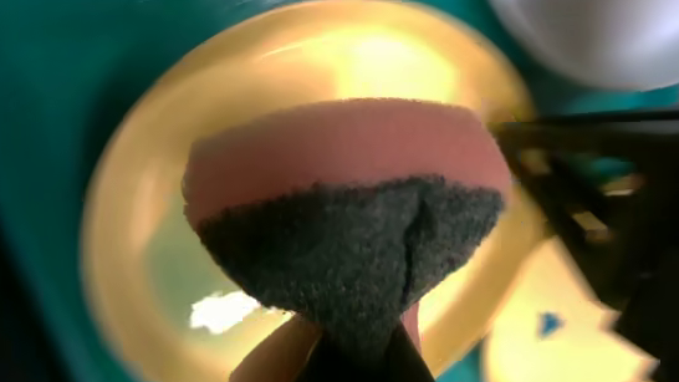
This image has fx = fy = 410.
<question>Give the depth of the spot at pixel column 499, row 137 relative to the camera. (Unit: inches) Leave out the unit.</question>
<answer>6.8</answer>
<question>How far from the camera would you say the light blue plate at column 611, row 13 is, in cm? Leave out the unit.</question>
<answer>17.4</answer>
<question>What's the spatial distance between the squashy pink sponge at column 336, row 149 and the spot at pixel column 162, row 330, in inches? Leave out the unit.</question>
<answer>5.6</answer>
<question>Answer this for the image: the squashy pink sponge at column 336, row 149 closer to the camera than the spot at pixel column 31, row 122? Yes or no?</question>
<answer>yes</answer>
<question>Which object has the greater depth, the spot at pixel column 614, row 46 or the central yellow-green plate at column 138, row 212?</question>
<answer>spot at pixel column 614, row 46</answer>
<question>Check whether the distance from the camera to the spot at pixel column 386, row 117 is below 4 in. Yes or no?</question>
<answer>yes</answer>
